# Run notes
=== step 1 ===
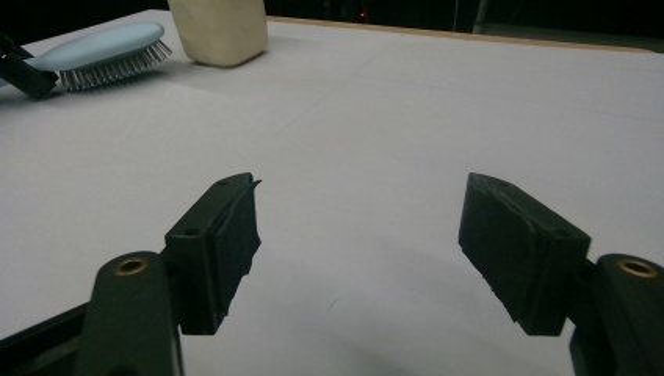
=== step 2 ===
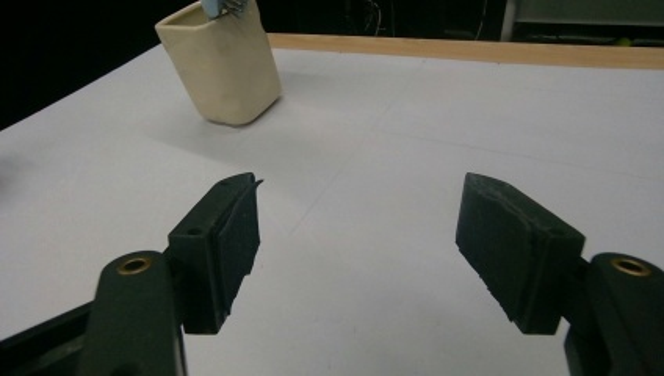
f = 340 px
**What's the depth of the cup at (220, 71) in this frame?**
31.6 cm.

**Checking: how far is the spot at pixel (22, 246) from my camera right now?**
29.1 cm.

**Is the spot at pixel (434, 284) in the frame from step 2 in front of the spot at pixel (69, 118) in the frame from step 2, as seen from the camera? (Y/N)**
Y.

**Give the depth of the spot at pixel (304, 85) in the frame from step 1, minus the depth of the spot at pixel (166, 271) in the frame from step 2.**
26.0 cm.

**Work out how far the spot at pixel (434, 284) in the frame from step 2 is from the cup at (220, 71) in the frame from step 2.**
26.1 cm.

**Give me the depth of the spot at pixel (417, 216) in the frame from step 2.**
23.7 cm.

